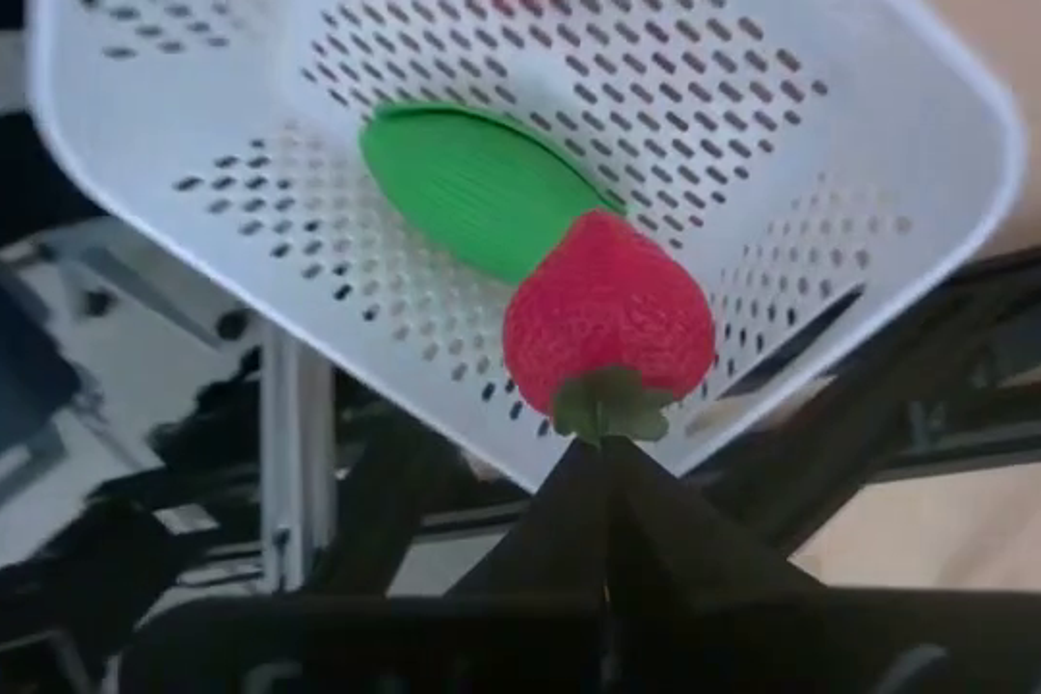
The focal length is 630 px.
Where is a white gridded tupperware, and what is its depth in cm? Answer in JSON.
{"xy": [795, 128], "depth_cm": 18.9}
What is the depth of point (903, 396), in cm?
19.0
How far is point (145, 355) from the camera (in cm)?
148.5
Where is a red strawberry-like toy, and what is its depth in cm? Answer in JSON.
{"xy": [608, 326], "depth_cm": 10.8}
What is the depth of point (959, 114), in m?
0.114
